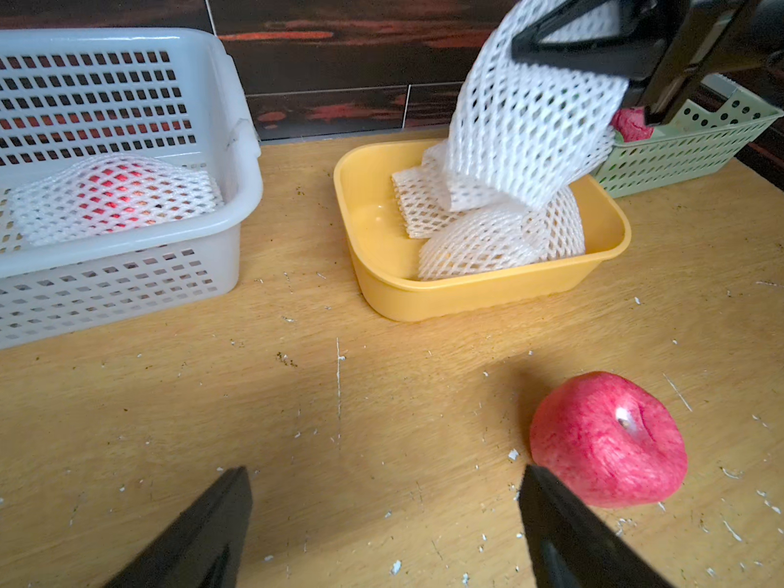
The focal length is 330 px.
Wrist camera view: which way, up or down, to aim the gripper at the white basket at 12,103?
Up

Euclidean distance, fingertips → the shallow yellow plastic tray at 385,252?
24.3 centimetres

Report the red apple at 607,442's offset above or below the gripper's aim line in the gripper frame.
5.8 centimetres down

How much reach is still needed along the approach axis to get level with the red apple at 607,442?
6.4 centimetres

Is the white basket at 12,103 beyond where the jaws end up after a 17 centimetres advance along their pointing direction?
Yep

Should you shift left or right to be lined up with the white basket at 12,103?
Left

